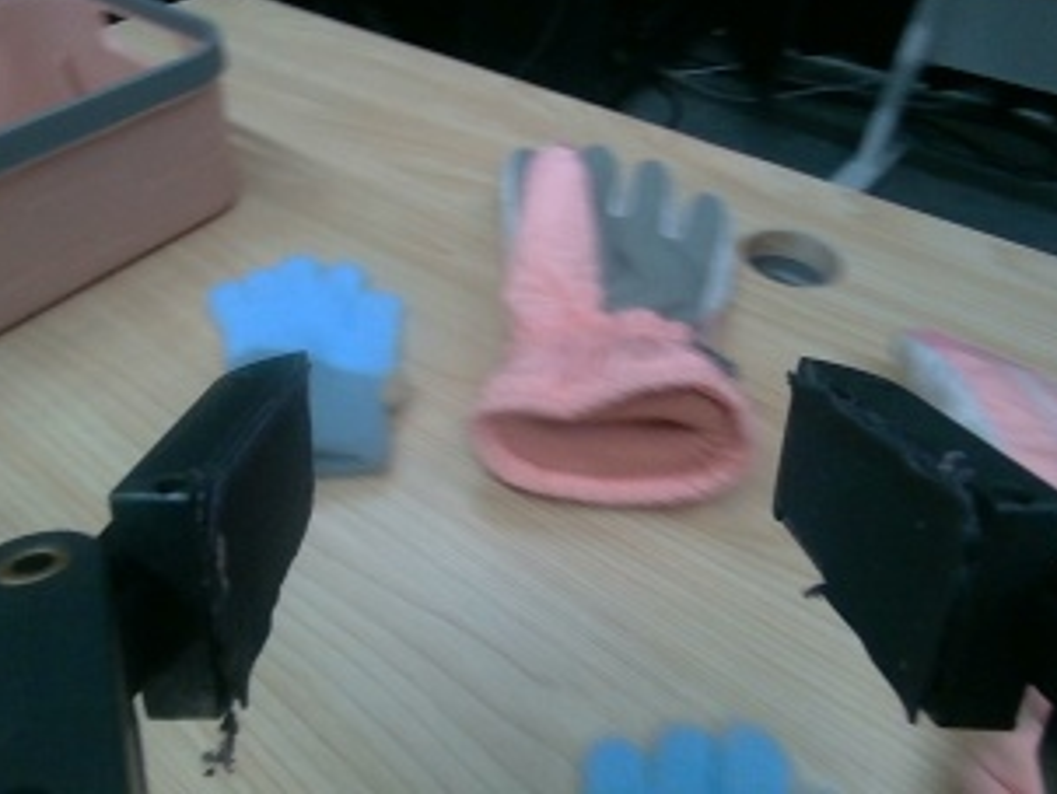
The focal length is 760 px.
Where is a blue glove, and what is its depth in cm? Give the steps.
Location: (698, 753)
Opposite edges: (586, 759), (789, 759)
Span in pixels = 789 - 586 = 203 px
Physical span: about 5.7 cm
Distance from the camera = focal length * physical span / span in pixels = 760 * 5.7 / 203 = 21.3 cm
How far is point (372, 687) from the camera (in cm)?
23.1
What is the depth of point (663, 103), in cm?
183.4
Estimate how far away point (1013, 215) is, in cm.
151.5
